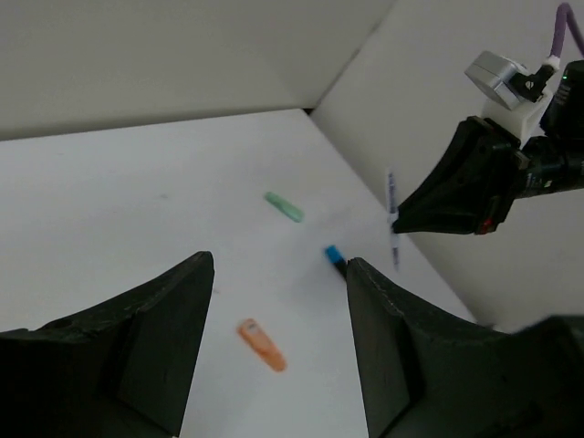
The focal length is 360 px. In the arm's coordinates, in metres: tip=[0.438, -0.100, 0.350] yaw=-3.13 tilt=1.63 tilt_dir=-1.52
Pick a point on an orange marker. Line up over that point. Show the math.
Orange marker: at (250, 330)
Going straight down, the gripper lands at: (114, 432)
Offset right in the picture ~ 0.132 m
Offset up in the picture ~ 0.141 m
Picture right, in the arm's axes = (cos(yaw), sin(yaw)) = (cos(-3.13), sin(-3.13)) = (-1.000, -0.012)
Picture up, in the arm's axes = (-sin(yaw), cos(yaw)) = (0.012, -1.000)
Move = offset right * picture right + offset up * picture up = 0.132 * (-1.000, -0.012) + 0.141 * (0.012, -1.000) = (-0.130, -0.143) m
Goal = tip + move = (0.438, -0.100) + (-0.130, -0.143) = (0.308, -0.243) m
Distance to move = sqrt((-0.130)**2 + (-0.143)**2) = 0.193 m
Lined up before the move (within 0.02 m)? 0.193 >= 0.02, so no
